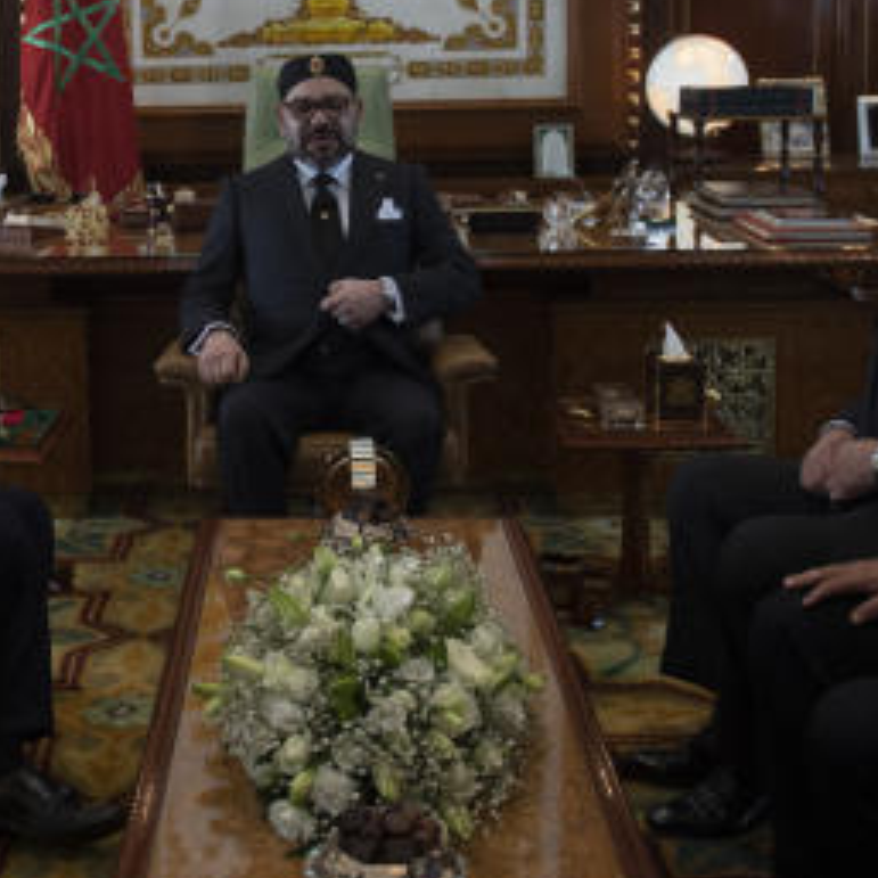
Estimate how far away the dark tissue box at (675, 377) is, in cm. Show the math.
Opposite edges: (669, 320), (672, 422)
True span ≈ 24.6 cm
Apparent span = √((672 - 669)² + (422 - 320)²) = 102 px
Focal length ≈ 1570 px
Depth = focal length · true span / apparent span = 1570 · 24.6 / 102 = 378.6 cm
